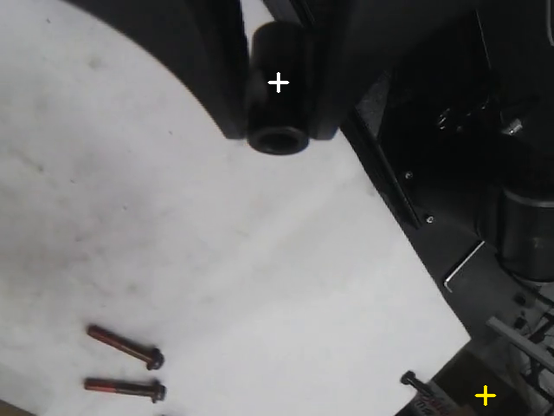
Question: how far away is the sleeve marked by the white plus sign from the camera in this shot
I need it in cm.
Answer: 10.7 centimetres

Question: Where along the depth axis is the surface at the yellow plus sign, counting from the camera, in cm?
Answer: 209.8 centimetres

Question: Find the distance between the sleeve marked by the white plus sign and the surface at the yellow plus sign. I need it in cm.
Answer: 240.2 centimetres

